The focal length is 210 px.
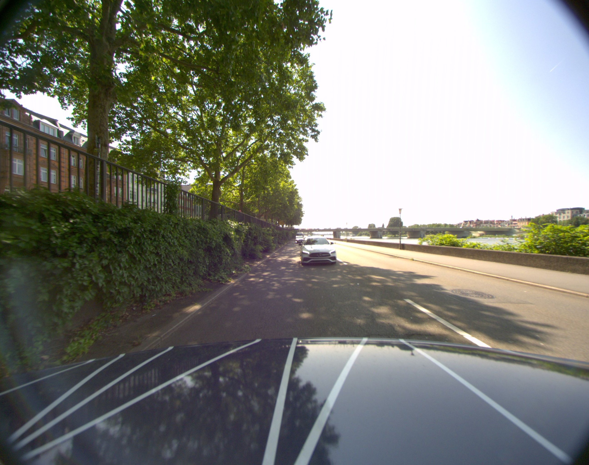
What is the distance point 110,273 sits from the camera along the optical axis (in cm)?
349

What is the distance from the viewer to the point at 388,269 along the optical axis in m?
9.81

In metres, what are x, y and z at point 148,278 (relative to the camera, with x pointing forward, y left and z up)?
(4.30, 3.05, -0.90)

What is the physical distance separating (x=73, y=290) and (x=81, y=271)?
342mm

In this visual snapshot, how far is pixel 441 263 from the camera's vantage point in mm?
11321

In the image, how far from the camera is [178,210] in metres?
6.30

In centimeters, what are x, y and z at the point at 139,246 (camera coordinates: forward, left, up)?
(406, 306, -23)

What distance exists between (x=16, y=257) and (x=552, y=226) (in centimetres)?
1600

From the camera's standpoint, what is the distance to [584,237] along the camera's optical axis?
26.6ft

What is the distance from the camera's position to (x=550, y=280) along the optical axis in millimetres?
6975

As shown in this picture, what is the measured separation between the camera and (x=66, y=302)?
2.54 meters

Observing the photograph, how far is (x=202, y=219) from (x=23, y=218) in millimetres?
5532

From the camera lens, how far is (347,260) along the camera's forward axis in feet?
42.2

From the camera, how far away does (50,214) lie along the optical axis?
2527 millimetres

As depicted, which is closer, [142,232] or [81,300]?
[81,300]

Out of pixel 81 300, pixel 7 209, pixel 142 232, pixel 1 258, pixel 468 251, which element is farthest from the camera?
pixel 468 251

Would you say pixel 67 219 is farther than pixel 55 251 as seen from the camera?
Yes

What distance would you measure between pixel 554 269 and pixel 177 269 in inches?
526

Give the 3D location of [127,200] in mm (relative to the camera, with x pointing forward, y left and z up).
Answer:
(4313, 3515, 724)

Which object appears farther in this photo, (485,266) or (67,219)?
(485,266)

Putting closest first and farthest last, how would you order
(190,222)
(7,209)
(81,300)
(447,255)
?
(7,209) → (81,300) → (190,222) → (447,255)

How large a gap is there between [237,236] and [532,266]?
12.8 m

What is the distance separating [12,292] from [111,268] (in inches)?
48.6
